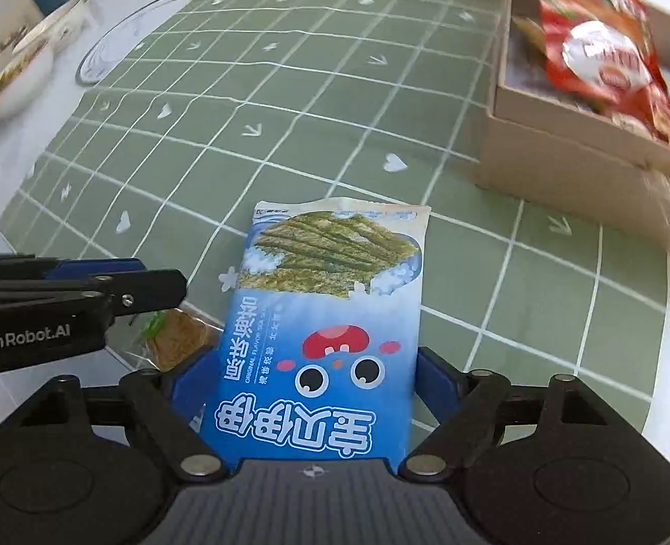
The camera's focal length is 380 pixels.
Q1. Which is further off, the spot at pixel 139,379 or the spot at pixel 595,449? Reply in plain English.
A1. The spot at pixel 139,379, I'd say.

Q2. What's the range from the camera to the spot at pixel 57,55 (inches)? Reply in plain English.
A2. I'd estimate 18.6 inches.

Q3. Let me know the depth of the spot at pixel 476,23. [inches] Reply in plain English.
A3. It's about 10.5 inches away.

